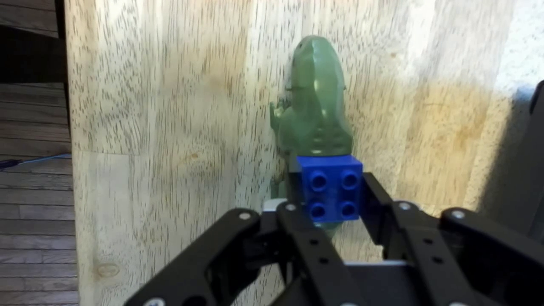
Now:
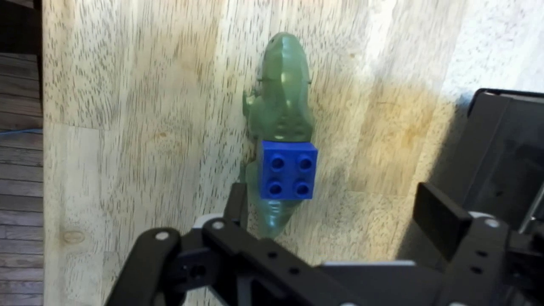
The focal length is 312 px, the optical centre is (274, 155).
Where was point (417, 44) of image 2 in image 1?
[465, 37]
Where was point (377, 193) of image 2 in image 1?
[428, 204]
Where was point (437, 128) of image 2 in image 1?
[492, 128]
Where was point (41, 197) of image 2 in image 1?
[73, 222]
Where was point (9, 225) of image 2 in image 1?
[45, 250]
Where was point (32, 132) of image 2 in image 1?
[62, 158]
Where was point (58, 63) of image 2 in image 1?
[84, 89]
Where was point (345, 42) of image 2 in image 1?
[384, 41]
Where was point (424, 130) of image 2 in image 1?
[478, 131]
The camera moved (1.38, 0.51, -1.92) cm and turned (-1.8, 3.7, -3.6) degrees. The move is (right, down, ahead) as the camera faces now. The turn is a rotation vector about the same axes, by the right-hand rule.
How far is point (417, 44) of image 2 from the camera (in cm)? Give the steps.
Match in image 1: (465, 37)
Lens distortion: small
Without the rotation = (465, 37) rotated by (1.8, -3.7, 3.6) degrees = (447, 42)
Shift in x = 447 - 417 = 30 px
Pixels from centre = 447 - 274 = 173 px
Depth = (focal length · move right - pixels from centre · move ahead) / shift = (312 · 1.38 - 173 · (-1.92)) / 30 = (430.56 - (-332.16)) / 30 = 762.72 / 30 = 25.4 cm
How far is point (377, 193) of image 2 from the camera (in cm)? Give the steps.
Match in image 1: (428, 204)
Lens distortion: small
Without the rotation = (428, 204) rotated by (1.8, -3.7, 3.6) degrees = (400, 201)
Shift in x = 400 - 377 = 23 px
Pixels from centre = 400 - 274 = 126 px
Depth = (focal length · move right - pixels from centre · move ahead) / shift = (312 · 1.38 - 126 · (-1.92)) / 23 = (430.56 - (-241.92)) / 23 = 672.48 / 23 = 29.2 cm
